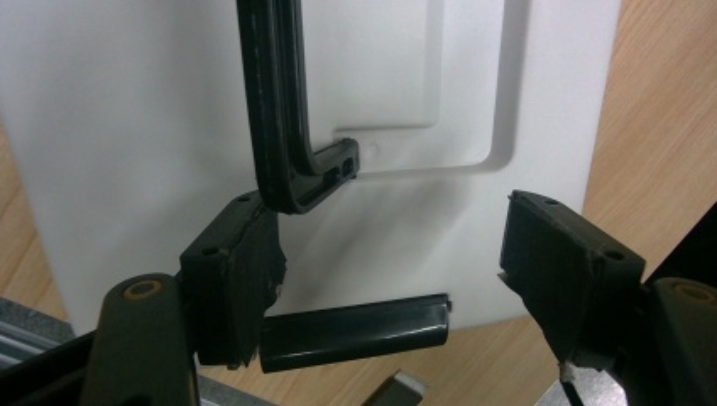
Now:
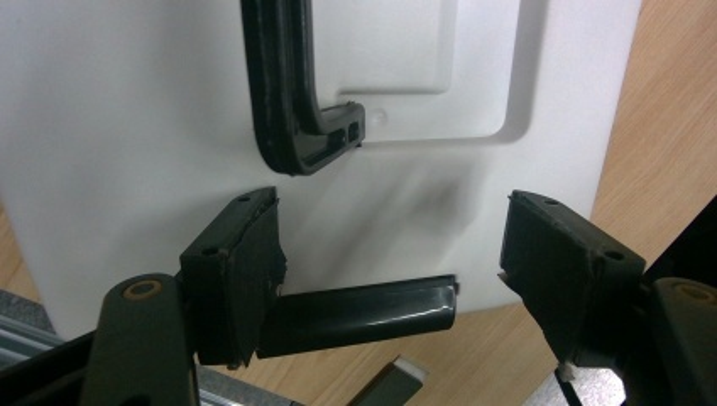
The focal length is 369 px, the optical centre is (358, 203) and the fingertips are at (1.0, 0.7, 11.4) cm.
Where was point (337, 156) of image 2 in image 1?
[332, 192]
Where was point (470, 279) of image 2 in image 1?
[463, 297]
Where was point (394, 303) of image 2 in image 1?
[390, 321]
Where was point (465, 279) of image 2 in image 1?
[458, 297]
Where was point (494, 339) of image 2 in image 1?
[492, 353]
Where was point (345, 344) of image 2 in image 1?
[344, 359]
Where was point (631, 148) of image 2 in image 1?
[618, 169]
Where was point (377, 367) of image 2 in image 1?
[378, 381]
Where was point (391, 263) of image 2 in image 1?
[387, 281]
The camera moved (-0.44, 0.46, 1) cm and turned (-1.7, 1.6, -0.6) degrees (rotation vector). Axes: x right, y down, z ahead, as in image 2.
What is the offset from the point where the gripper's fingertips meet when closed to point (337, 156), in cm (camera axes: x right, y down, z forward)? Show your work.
In image 1: (332, 192)
Lens distortion: small
Without the rotation = (332, 192) rotated by (1.7, -1.6, 0.6) degrees = (322, 181)
Shift in y = 181 - 156 = 25 px
Pixels from centre = 181 - 203 = -22 px
Depth = (focal length × move down - pixels from centre × move ahead) / shift = (369 × 0.46 - (-22) × 1) / 25 = (169.74 - (-22)) / 25 = 191.74 / 25 = 7.7 cm
Right of the camera = (x - centre x) × depth / focal length = (337 - 358) × 7.7 / 369 = -0.4 cm
Down from the camera = (y - centre y) × depth / focal length = (156 - 203) × 7.7 / 369 = -1.0 cm
Offset = (right, down, depth) - fingertips = (-0.4, -1.0, 7.7) - (1.0, 0.7, 11.4) = (-1.4, -1.7, -3.7) cm
If I closed now, would that point be between the fingertips? no
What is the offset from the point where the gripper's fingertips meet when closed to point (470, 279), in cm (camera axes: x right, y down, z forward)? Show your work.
In image 1: (463, 297)
Lens distortion: small
Without the rotation = (463, 297) rotated by (1.7, -1.6, 0.6) degrees = (450, 286)
Shift in x = 450 - 470 = -20 px
Pixels from centre = 450 - 358 = 92 px
Depth = (focal length × move right - pixels from centre × move ahead) / shift = (369 × (-0.44) - 92 × 1) / (-20) = (-162.36 - 92) / (-20) = -254.36 / (-20) = 12.7 cm
Right of the camera = (x - centre x) × depth / focal length = (470 - 358) × 12.7 / 369 = 3.9 cm
Down from the camera = (y - centre y) × depth / focal length = (279 - 203) × 12.7 / 369 = 2.6 cm
Offset = (right, down, depth) - fingertips = (3.9, 2.6, 12.7) - (1.0, 0.7, 11.4) = (2.9, 1.9, 1.3) cm
If I closed now, would that point be between the fingertips? no
